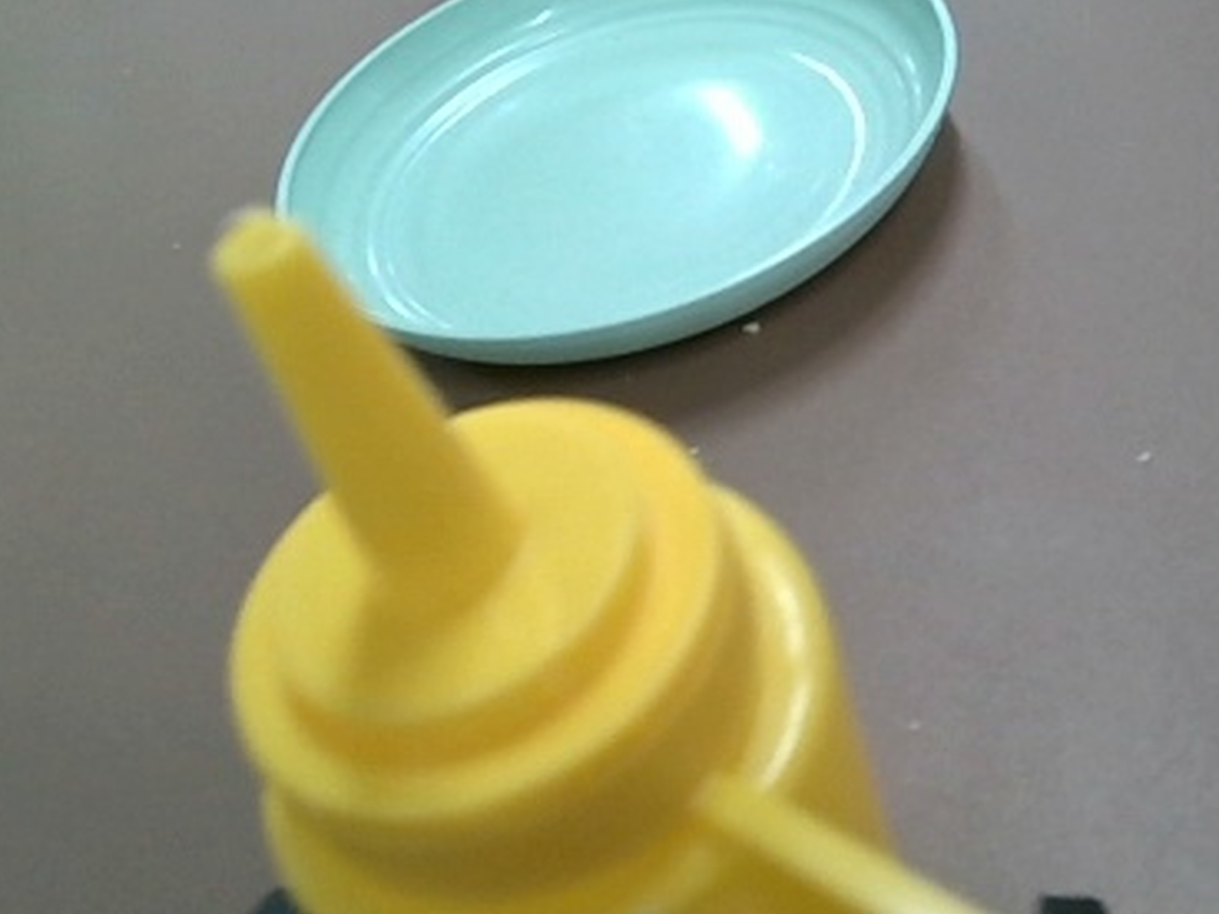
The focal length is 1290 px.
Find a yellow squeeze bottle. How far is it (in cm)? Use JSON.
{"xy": [521, 634], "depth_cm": 8.4}
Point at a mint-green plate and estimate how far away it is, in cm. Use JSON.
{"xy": [631, 137], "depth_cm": 38.7}
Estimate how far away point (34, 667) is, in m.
0.302
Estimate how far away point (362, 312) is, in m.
0.076
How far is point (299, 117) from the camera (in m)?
0.448
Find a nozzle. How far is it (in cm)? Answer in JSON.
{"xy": [432, 524], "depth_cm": 8.2}
